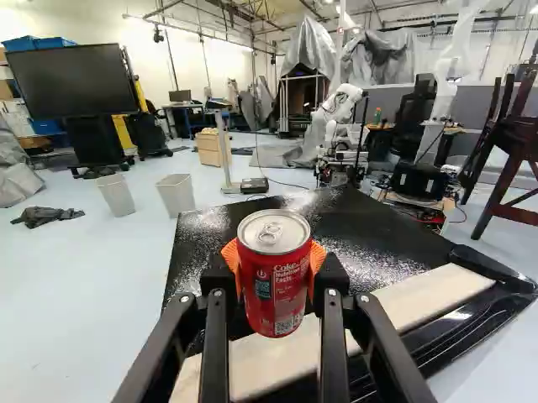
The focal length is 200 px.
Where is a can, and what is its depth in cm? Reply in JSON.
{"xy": [273, 237], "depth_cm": 14.2}
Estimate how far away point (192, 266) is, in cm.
32.6
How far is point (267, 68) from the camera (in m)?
7.88
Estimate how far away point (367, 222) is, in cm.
40.8
